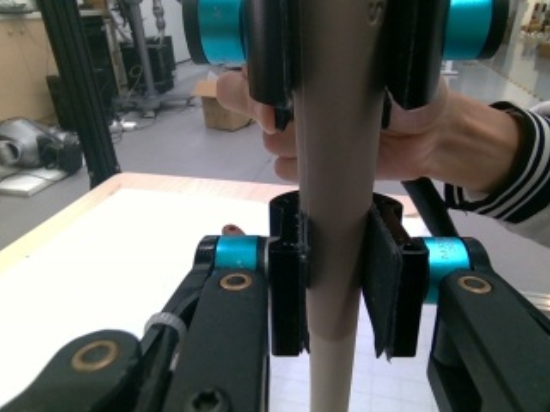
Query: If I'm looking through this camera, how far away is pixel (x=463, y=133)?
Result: ~209 mm
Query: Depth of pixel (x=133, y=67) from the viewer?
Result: ~3673 mm
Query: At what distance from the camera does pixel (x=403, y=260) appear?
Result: ~76 mm
